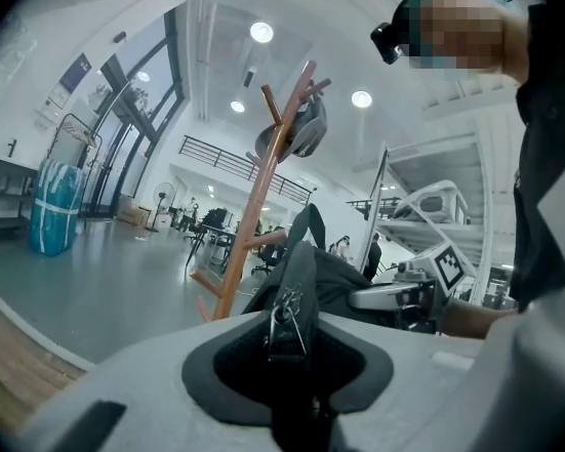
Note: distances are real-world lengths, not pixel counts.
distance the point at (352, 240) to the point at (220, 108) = 6.74 m
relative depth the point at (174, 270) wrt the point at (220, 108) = -2.98 m
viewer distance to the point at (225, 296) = 0.29 m
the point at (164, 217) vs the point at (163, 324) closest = the point at (163, 324)
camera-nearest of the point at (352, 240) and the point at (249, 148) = the point at (352, 240)
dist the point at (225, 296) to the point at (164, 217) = 6.03 m
